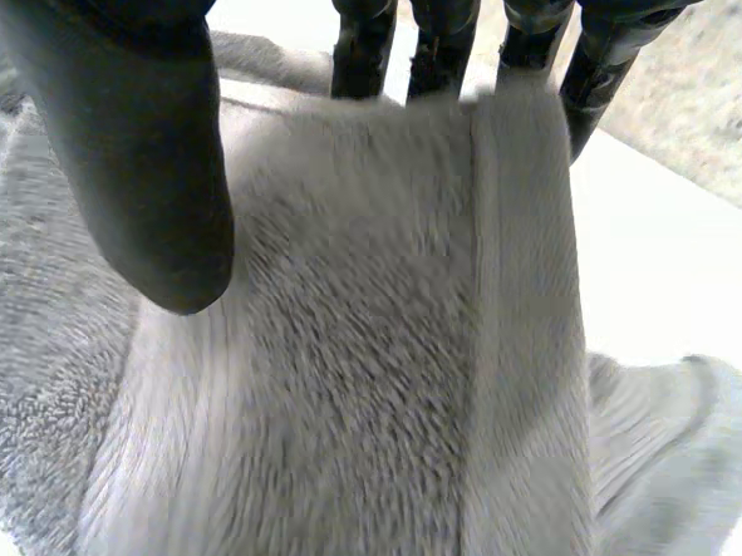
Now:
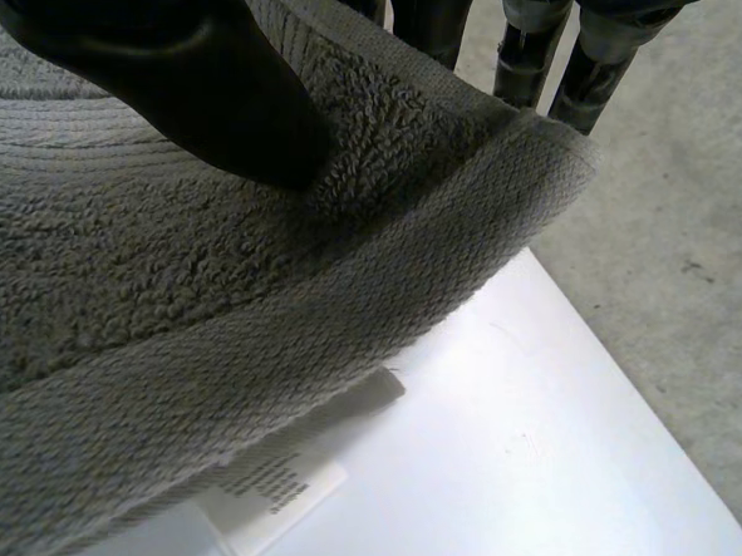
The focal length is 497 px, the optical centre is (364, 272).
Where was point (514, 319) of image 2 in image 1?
out of view
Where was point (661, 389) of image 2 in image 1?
out of view
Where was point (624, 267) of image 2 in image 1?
out of view
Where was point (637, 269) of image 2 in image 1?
out of view
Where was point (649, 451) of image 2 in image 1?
out of view
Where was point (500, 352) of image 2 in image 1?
out of view
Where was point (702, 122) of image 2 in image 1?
out of view
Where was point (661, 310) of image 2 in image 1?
out of view
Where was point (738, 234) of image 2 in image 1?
out of view
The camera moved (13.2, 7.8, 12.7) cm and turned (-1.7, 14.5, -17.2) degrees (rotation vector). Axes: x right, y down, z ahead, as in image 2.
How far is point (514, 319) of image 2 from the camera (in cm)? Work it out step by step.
In image 1: out of view, so can't triangulate
Estimated depth: about 38.6 cm
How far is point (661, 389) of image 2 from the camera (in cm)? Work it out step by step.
In image 1: out of view, so can't triangulate
Estimated depth: about 46.8 cm
